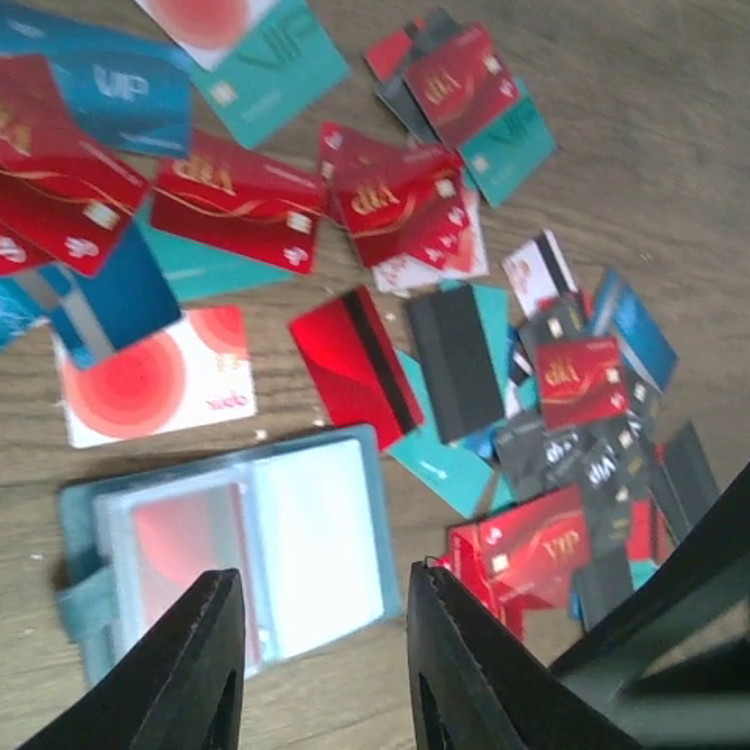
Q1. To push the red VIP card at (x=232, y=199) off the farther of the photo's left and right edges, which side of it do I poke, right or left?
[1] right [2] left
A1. [2] left

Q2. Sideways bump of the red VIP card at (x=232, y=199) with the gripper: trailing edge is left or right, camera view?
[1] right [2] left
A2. [1] right

